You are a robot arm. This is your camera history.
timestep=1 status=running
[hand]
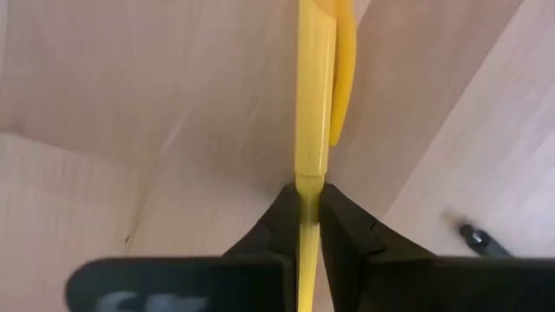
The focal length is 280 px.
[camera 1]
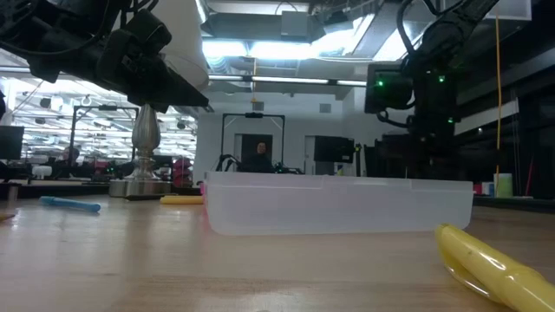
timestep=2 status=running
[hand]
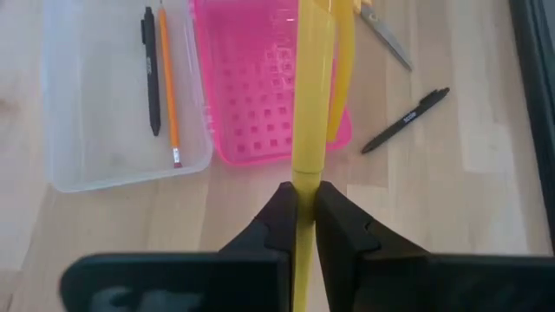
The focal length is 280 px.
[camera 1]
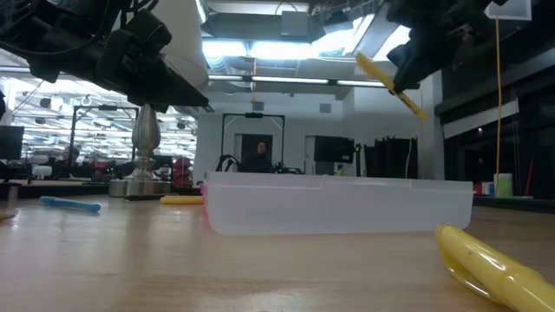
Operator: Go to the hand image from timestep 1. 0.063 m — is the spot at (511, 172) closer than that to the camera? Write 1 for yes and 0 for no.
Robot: 0
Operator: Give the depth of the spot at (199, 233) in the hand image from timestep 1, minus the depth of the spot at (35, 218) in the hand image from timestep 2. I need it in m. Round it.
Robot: -0.14 m
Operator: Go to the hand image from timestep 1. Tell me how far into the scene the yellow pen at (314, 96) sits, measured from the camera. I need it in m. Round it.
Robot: 0.08 m
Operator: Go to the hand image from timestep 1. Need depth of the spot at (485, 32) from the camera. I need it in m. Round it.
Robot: 0.08 m
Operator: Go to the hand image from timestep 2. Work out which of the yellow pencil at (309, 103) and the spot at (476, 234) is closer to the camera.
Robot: The yellow pencil at (309, 103)
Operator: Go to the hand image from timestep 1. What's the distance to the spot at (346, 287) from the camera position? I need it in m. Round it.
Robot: 0.07 m
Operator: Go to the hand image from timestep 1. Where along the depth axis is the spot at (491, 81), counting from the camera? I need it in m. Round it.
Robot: 0.09 m
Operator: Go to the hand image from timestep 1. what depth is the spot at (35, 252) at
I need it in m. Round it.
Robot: 0.09 m
